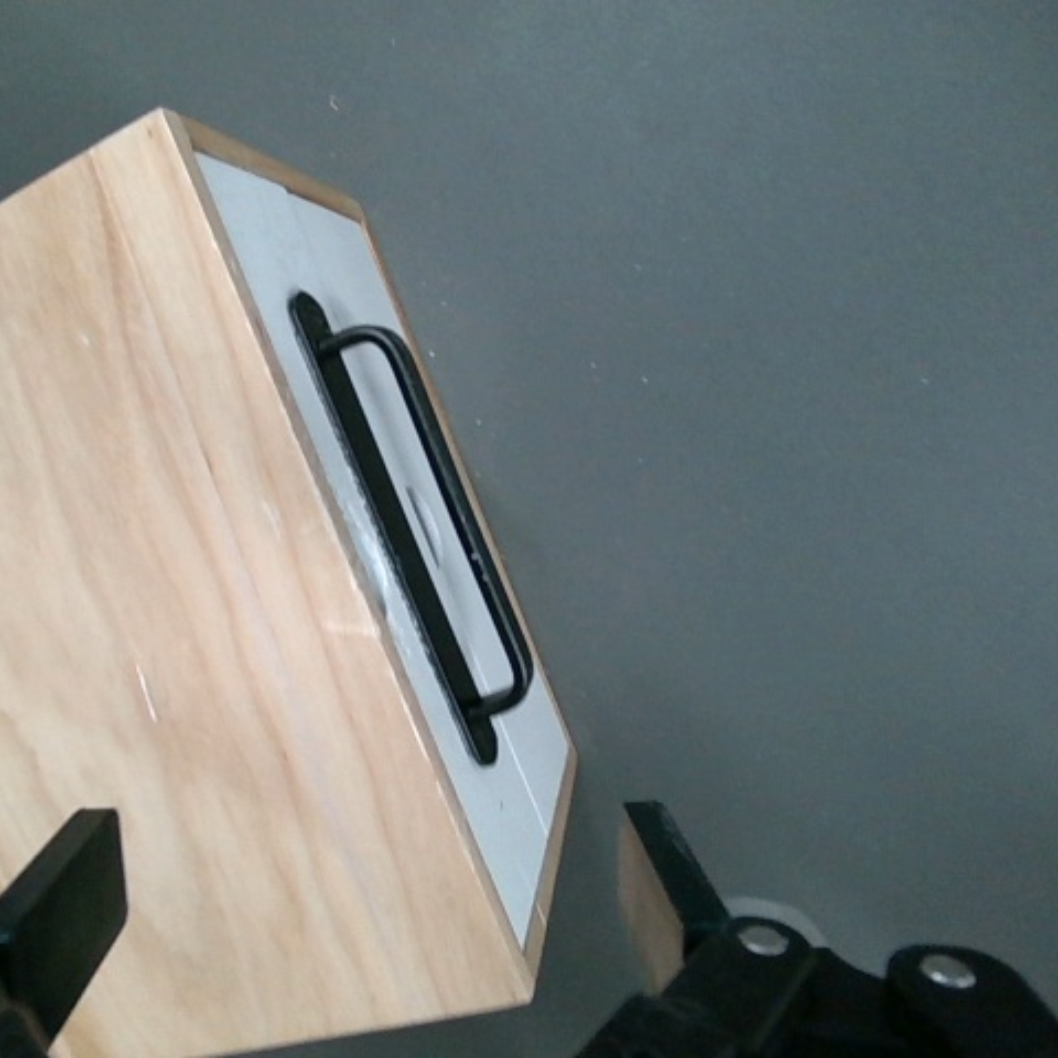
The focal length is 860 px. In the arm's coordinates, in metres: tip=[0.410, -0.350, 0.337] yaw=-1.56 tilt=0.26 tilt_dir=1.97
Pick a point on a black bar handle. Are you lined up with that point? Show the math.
Black bar handle: at (472, 706)
Going straight down, the gripper lands at: (512, 611)
Gap right in the image ≈ -0.015 m
Gap up in the image ≈ -0.041 m
Image right, in the arm's axes = (cos(yaw), sin(yaw)) = (cos(-1.56), sin(-1.56)) = (0.011, -1.000)
Image up, in the arm's axes = (-sin(yaw), cos(yaw)) = (1.000, 0.011)
Move = gap right · image right + gap up · image up = -0.015 · (0.011, -1.000) + (-0.041) · (1.000, 0.011) = (-0.041, 0.015) m
New position = tip + move = (0.410, -0.350) + (-0.041, 0.015) = (0.369, -0.335) m
Length of the move = √((-0.041)² + 0.015²) = 0.044 m
Lined up (within 0.02 m)? 0.044 ≥ 0.02, so no
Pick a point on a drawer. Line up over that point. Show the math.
Drawer: at (47, 490)
Going straight down, the gripper lands at: (512, 611)
Gap right in the image ≈ -0.167 m
Gap up in the image ≈ 0.053 m
Image right, in the arm's axes = (cos(yaw), sin(yaw)) = (cos(-1.56), sin(-1.56)) = (0.011, -1.000)
Image up, in the arm's axes = (-sin(yaw), cos(yaw)) = (1.000, 0.011)
Move = gap right · image right + gap up · image up = -0.167 · (0.011, -1.000) + 0.053 · (1.000, 0.011) = (0.051, 0.168) m
New position = tip + move = (0.410, -0.350) + (0.051, 0.168) = (0.461, -0.182) m
Length of the move = √(0.051² + 0.168²) = 0.176 m
Lined up to begin with (within 0.02 m)? 0.176 ≥ 0.02, so no
